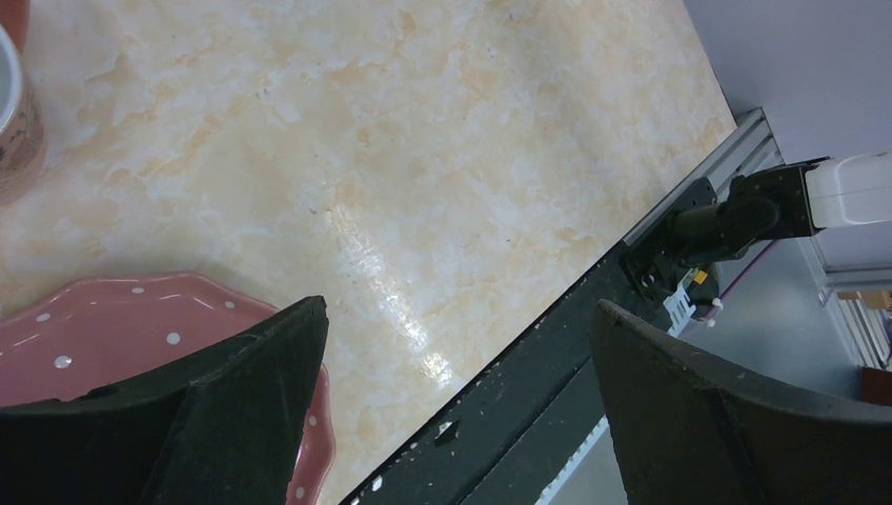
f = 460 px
Question: Which side edge of the image is the pink mug seen at 23,136 close to, left or right? Return JSON.
Answer: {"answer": "left"}

Question: Turning the camera which way, left or right, would succeed in moving the pink mug seen at 23,136 toward the centre of the frame? Return JSON.
Answer: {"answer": "left"}

